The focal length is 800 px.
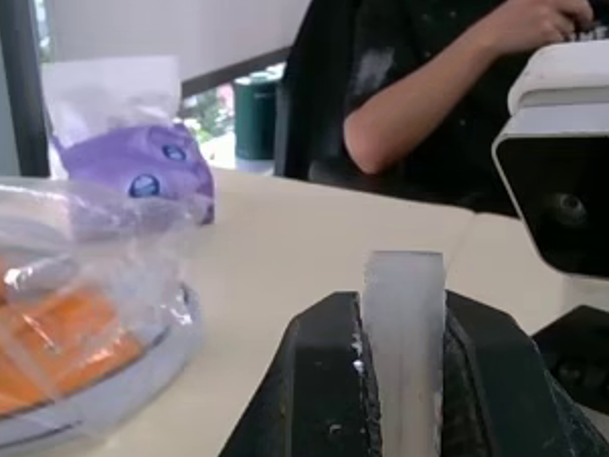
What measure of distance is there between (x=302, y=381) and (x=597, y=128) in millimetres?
90

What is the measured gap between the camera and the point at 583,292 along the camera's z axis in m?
0.18

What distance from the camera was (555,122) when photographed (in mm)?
150

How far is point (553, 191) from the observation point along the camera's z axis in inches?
6.22

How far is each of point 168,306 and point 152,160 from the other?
192mm

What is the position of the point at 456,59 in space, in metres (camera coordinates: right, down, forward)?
(0.184, -0.204, 0.973)

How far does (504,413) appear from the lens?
7.0 centimetres

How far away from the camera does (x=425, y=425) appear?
8.9 cm

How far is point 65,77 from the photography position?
2.015 ft

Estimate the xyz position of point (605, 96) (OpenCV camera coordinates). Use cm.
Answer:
(5.5, -2.4, 14.6)

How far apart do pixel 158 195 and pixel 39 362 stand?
0.22m

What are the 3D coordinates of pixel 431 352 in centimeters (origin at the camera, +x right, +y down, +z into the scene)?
(1.4, 1.4, 8.9)

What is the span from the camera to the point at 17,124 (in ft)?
3.24

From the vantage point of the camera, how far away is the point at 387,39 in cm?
110.0

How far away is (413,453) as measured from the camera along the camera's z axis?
0.293 feet
